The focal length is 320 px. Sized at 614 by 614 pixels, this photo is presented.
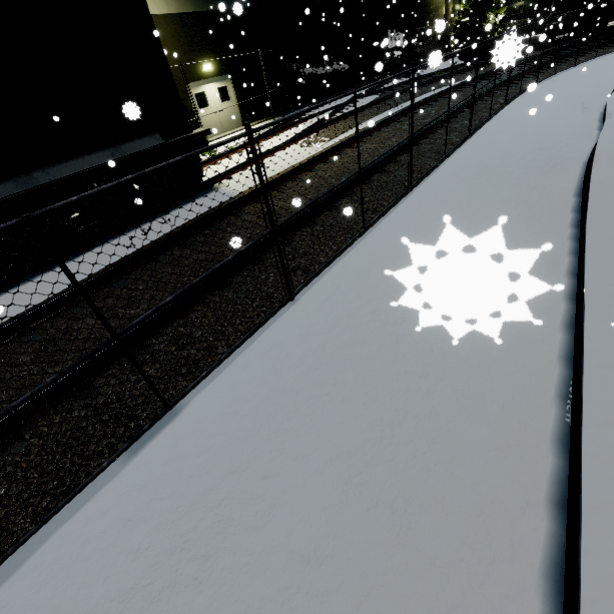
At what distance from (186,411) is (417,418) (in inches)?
91.3

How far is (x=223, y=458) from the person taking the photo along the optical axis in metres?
2.82

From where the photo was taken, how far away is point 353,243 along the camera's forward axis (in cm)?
542

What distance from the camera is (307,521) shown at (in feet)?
8.28

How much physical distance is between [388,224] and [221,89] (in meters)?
16.3

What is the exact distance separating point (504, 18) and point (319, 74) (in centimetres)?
2897

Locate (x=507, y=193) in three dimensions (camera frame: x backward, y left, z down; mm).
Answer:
(-6391, -3990, -2244)

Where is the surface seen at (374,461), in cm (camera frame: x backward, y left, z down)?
(-283, -60, 137)

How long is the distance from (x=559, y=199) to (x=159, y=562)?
26.3 ft

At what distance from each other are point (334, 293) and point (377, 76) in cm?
3163

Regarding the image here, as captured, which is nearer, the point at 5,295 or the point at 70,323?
the point at 70,323

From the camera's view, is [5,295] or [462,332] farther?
[5,295]

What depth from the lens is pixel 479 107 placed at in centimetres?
1132

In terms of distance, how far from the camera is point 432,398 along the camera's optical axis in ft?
10.7

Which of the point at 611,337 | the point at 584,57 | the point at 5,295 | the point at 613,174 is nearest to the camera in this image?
the point at 611,337

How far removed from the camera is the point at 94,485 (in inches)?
111

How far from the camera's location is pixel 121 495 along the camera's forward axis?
2.72 metres

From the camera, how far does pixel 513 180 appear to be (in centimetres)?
681

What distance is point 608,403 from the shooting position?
2450mm

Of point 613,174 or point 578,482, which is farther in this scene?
point 613,174

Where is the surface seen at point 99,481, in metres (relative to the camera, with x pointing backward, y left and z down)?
(-2.85, 1.85, 1.56)

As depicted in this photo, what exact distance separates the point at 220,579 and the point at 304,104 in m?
23.6

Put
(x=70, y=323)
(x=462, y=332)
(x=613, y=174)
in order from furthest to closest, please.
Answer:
(x=613, y=174), (x=70, y=323), (x=462, y=332)
